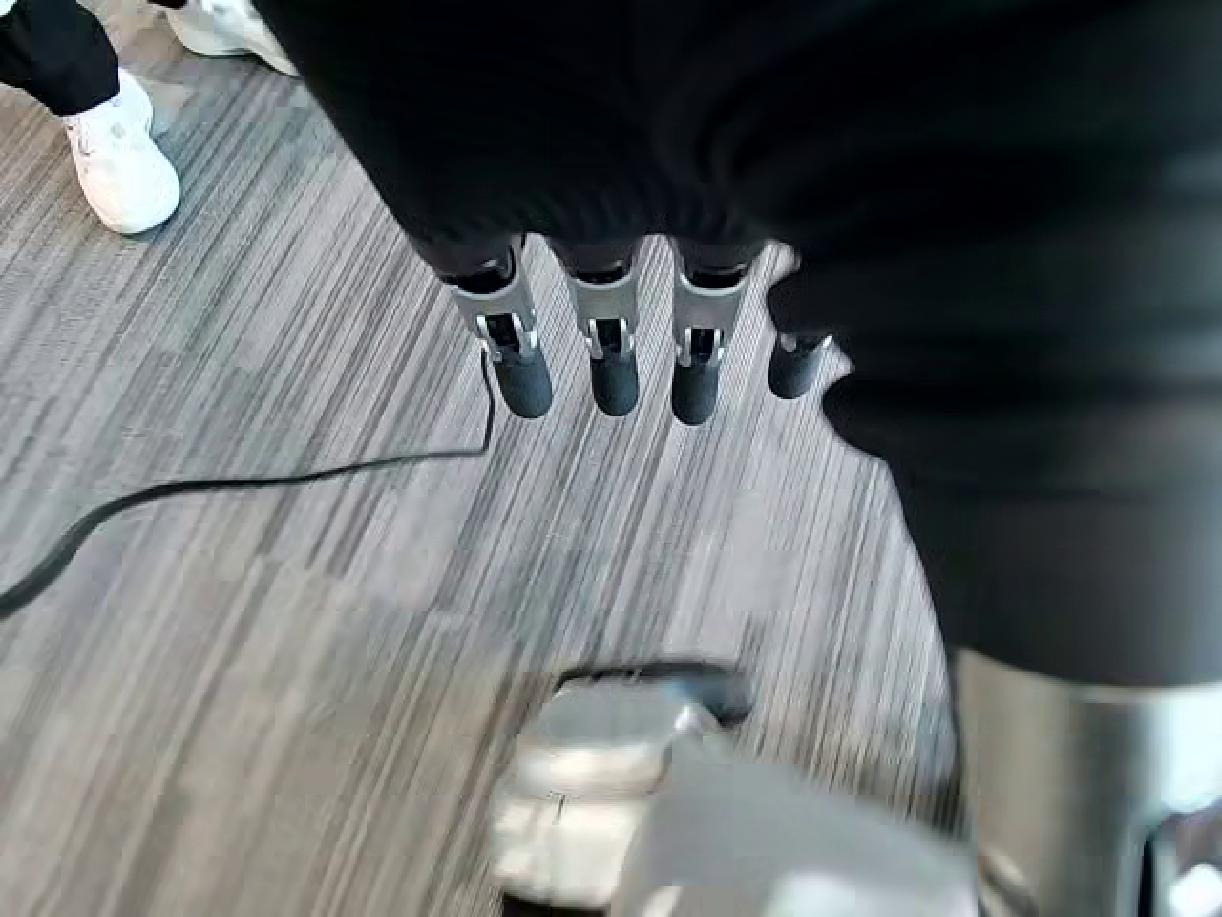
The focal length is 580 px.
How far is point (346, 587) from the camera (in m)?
0.632
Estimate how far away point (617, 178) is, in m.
0.076
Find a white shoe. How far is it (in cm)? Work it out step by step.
Position in the image: (125, 165)
Endpoints: (77, 171), (153, 142)
Size in pixels = sqrt((153 - 77)^2 + (171 - 142)^2) = 81 px
Actual size ≈ 9.6 cm
Distance from the camera = focal length * actual size / size in pixels = 580 * 9.6 / 81 = 68.7 cm
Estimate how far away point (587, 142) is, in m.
0.071
